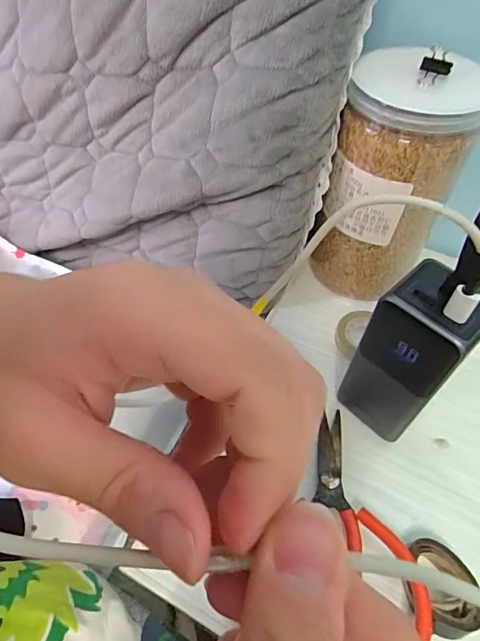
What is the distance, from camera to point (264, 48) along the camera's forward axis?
28.1cm

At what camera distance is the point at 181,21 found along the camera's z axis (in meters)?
0.28

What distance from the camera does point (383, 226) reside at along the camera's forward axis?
35.2 centimetres

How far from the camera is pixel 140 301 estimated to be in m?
0.10

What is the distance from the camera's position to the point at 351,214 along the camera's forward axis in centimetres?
35.7

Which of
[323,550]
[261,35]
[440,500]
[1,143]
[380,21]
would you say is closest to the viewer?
[323,550]

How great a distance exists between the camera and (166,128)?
337 mm

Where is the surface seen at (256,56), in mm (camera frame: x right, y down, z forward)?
(11, -170, 285)

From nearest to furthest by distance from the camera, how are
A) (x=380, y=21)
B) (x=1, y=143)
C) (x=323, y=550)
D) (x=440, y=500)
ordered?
(x=323, y=550), (x=440, y=500), (x=380, y=21), (x=1, y=143)

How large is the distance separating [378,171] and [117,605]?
0.37 meters

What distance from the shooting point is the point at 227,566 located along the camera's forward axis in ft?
0.36

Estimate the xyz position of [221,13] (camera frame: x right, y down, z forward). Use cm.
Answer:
(-1.2, -19.6, 28.0)

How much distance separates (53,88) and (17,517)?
13.63 inches

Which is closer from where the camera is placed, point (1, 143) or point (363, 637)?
point (363, 637)

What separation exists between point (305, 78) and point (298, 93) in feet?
0.03

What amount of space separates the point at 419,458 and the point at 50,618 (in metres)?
0.28

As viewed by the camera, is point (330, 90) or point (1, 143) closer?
point (330, 90)

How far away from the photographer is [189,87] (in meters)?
0.32

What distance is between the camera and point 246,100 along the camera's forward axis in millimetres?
294

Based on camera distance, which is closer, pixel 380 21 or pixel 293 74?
pixel 293 74

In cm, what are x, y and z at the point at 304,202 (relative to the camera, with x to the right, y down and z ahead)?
(4.9, -9.1, 34.5)

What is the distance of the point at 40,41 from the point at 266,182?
20.6 cm

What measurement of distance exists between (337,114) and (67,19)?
8.11 inches
